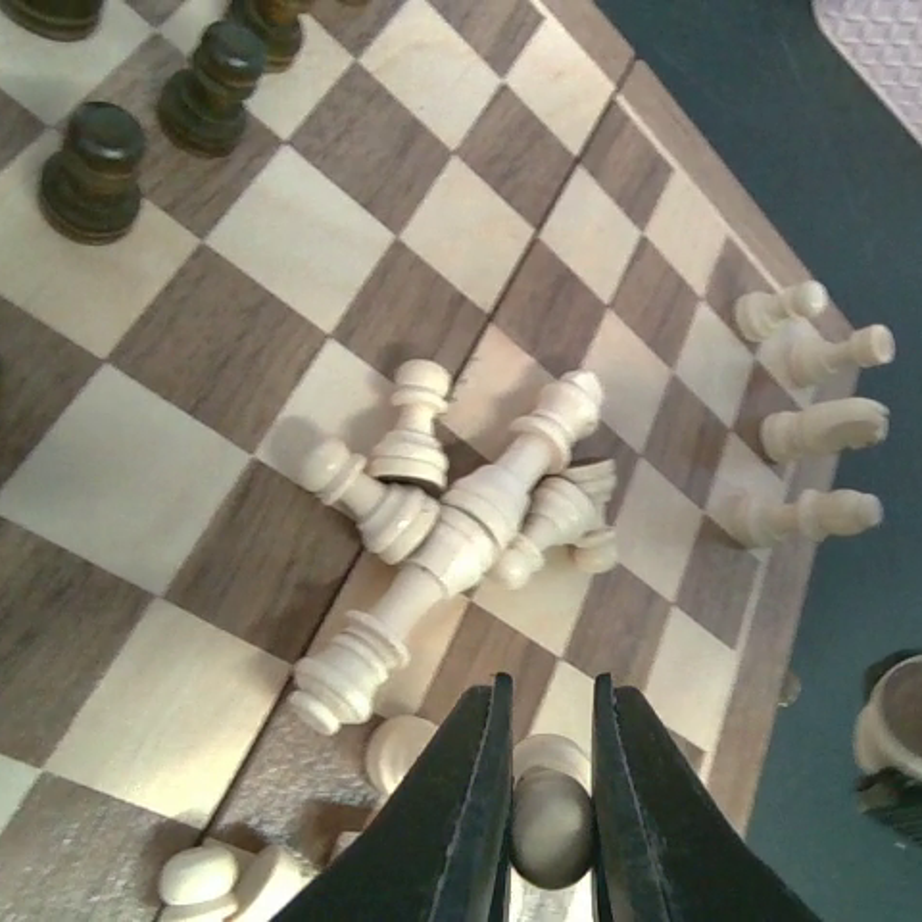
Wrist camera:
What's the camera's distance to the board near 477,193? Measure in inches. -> I'd say 7.4 inches.
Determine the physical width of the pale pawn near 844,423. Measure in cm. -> 1.5 centimetres wide.
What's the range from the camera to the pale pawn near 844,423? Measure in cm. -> Roughly 22.6 centimetres from the viewpoint.
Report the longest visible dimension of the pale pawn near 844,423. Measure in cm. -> close to 4.0 centimetres
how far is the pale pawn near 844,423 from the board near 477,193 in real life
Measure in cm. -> ~12.6 centimetres
